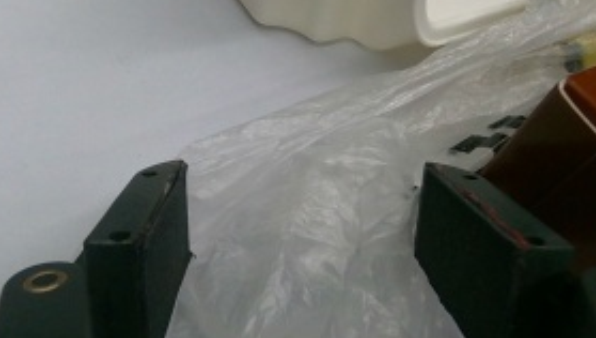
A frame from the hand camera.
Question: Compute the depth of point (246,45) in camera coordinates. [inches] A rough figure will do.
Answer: Roughly 6 in from the viewpoint.

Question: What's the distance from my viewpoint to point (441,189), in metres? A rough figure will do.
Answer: 0.09 m or so.

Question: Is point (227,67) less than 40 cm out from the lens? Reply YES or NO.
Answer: YES.

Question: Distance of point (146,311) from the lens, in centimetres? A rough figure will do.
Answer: Its depth is about 7 cm.

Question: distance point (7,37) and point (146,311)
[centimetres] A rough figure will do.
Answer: Around 12 cm.

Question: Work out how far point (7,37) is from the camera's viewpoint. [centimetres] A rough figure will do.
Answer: It's 14 cm away.

